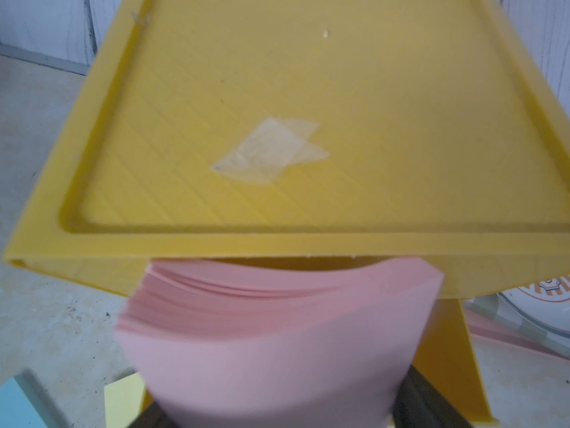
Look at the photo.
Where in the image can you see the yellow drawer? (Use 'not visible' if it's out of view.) x=296, y=111
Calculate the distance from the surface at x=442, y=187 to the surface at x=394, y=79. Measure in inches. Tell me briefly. About 2.1 inches apart.
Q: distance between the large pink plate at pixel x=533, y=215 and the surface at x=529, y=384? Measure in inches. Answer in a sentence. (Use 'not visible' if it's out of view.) not visible
